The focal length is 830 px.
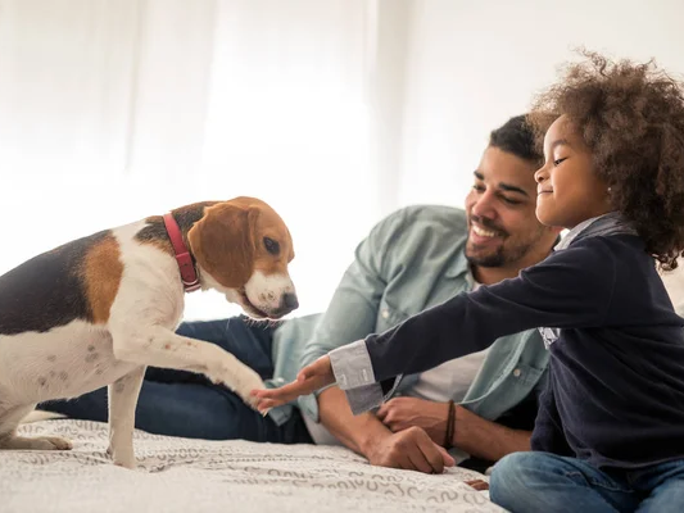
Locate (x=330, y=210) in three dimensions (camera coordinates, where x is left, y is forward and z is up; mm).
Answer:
(48, 3431, 188)

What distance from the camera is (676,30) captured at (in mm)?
2435

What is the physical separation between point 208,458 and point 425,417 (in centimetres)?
60

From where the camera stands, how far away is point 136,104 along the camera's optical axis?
3098 mm

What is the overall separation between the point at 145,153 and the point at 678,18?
6.09ft

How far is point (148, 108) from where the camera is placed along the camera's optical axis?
3105 millimetres

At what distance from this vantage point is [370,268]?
90.8 inches

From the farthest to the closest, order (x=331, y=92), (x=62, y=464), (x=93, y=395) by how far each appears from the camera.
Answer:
(x=331, y=92)
(x=93, y=395)
(x=62, y=464)

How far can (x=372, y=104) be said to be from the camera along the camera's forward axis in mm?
3625

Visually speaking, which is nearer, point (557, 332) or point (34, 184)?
point (557, 332)

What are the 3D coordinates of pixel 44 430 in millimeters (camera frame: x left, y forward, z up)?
(653, 1811, -381)

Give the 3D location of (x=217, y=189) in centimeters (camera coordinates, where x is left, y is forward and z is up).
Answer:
(48, 319, 26)

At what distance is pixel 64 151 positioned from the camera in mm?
2972

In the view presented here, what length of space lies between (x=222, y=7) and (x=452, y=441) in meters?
2.09

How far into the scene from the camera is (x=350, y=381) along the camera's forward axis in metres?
1.29

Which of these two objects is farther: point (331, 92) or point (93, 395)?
point (331, 92)

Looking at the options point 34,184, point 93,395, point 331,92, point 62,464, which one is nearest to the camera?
point 62,464

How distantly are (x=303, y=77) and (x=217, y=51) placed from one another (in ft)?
1.22

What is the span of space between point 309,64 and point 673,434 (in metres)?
2.50

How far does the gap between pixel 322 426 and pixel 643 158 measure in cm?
110

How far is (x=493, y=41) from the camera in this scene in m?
3.27

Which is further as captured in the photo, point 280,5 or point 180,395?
point 280,5

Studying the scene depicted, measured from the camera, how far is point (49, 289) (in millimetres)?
1360
